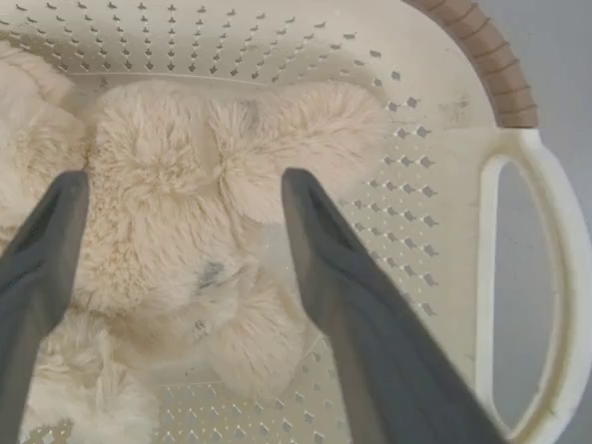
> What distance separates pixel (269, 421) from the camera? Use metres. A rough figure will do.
approximately 0.28 metres
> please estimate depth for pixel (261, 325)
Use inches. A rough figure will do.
approximately 10 inches
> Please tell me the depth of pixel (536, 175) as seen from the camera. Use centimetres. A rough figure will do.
approximately 17 centimetres
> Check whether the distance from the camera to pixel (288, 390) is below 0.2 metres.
nope
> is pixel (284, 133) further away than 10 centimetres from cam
yep
